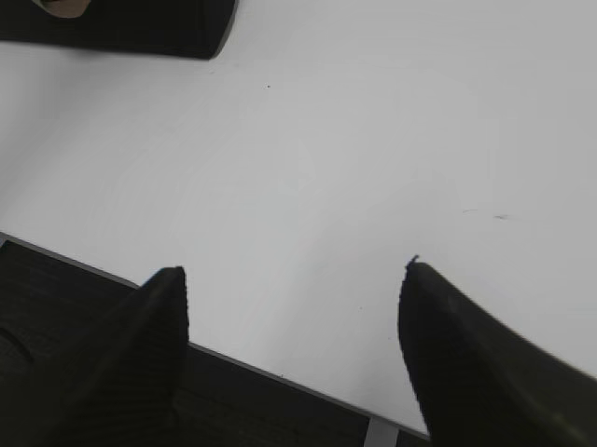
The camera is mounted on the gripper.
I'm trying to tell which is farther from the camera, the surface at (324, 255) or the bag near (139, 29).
bag near (139, 29)
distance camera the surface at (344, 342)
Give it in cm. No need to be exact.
28
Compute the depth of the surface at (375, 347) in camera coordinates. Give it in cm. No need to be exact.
28
